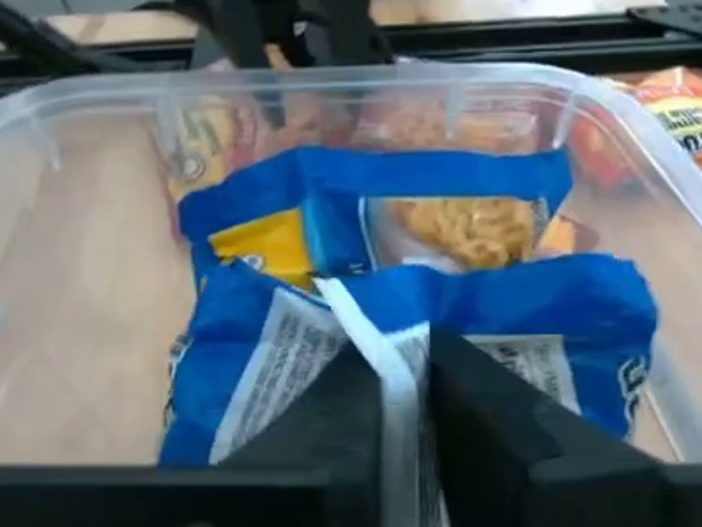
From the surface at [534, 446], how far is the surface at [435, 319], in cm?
4.7 centimetres
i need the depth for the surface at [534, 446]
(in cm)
About 6.3 centimetres from the camera.
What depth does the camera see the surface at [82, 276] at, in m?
The depth is 0.323 metres.
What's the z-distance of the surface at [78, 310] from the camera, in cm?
Its depth is about 30.5 centimetres.
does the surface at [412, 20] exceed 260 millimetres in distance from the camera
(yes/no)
yes
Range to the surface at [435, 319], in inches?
It's roughly 4.3 inches from the lens.
